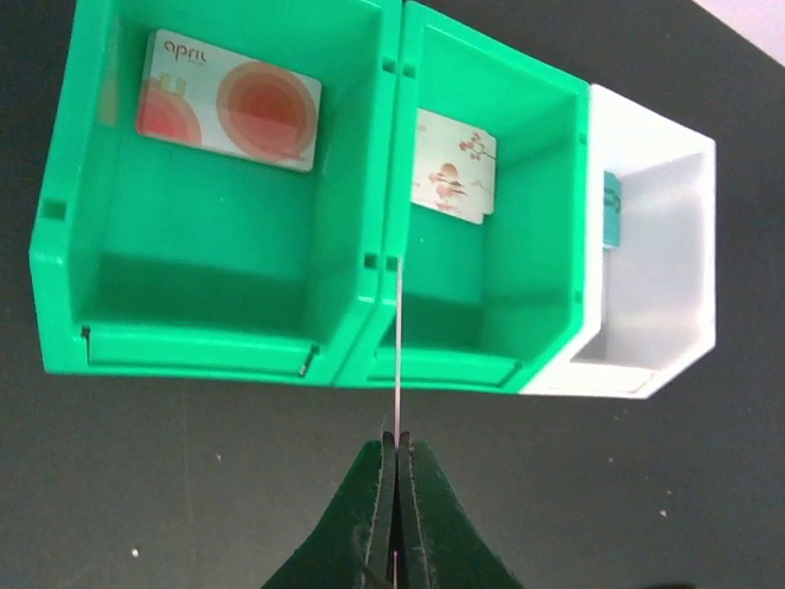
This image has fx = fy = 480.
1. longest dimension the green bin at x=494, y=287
about 18.1 cm
